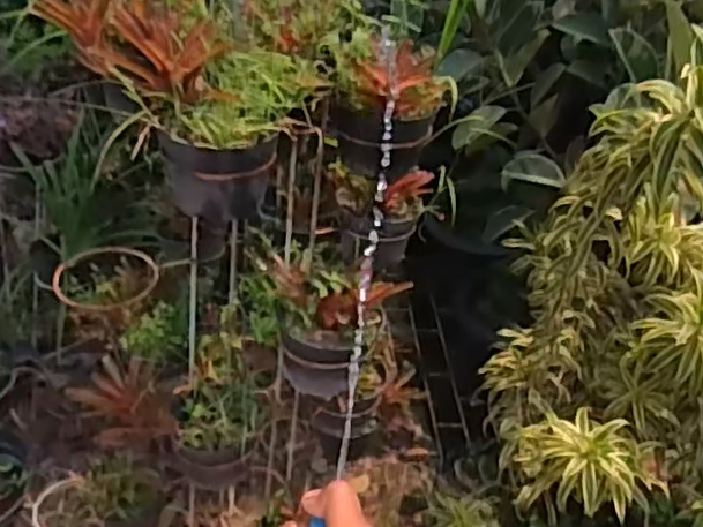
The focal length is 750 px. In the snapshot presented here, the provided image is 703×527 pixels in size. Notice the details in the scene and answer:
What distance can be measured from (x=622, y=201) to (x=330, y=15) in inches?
21.37

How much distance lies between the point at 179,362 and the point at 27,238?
0.808m

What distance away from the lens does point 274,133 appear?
0.864 meters

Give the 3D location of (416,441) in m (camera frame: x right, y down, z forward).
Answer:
(0.192, 0.525, 2.180)

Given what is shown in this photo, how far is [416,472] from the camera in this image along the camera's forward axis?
6.668 feet

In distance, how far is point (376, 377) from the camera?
1.293 meters

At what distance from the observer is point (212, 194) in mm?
878

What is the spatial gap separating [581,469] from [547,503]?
0.309 metres

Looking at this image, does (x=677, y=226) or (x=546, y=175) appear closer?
(x=677, y=226)

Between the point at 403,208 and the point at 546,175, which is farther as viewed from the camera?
the point at 546,175

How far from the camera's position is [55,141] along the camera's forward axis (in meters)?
1.749

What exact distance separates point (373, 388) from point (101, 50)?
2.297 feet

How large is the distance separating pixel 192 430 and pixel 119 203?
0.897 metres

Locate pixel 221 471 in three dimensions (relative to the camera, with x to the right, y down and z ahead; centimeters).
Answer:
(-19.2, 31.0, 112.1)

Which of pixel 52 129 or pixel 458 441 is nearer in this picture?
pixel 52 129

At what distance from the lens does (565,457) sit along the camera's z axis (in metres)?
1.409

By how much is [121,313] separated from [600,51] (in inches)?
55.14

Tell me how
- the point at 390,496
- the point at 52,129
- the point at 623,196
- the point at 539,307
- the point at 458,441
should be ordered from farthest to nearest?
the point at 458,441, the point at 390,496, the point at 52,129, the point at 539,307, the point at 623,196

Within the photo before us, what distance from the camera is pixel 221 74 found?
876mm

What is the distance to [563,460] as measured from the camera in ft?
4.663

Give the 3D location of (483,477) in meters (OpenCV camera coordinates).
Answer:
(0.289, 0.470, 1.604)

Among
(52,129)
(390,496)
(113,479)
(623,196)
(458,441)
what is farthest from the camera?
(458,441)

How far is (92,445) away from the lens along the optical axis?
1.974m
